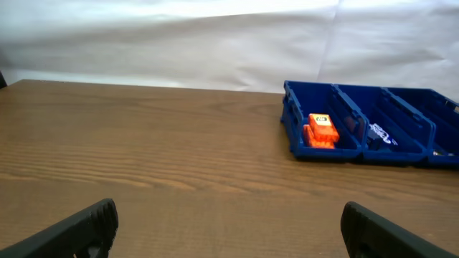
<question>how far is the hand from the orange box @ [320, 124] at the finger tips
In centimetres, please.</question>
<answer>34.9cm</answer>
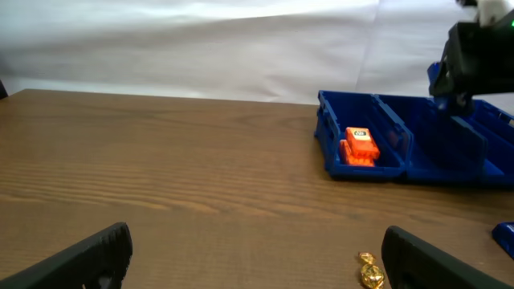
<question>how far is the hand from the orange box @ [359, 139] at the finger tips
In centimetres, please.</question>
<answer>34.9cm</answer>
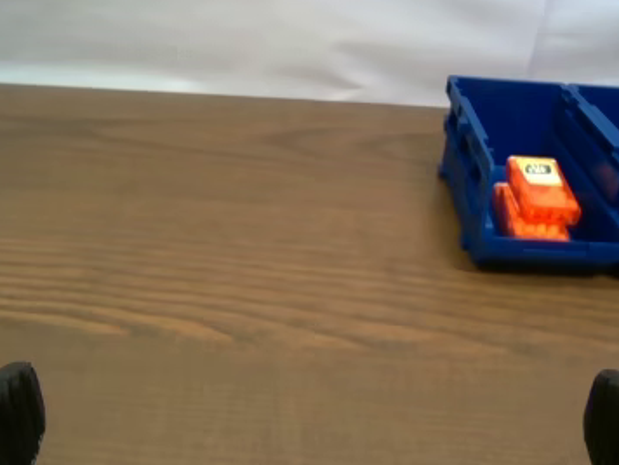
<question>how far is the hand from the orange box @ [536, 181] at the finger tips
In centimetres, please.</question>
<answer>34.9cm</answer>
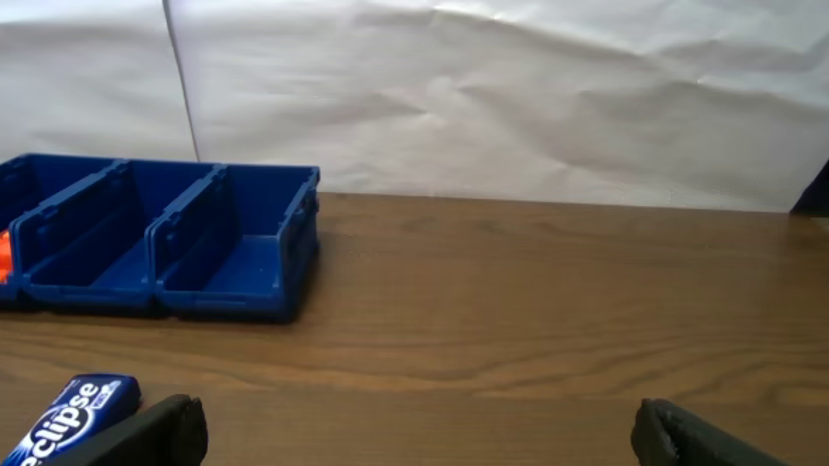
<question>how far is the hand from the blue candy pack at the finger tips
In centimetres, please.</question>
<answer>25.0cm</answer>
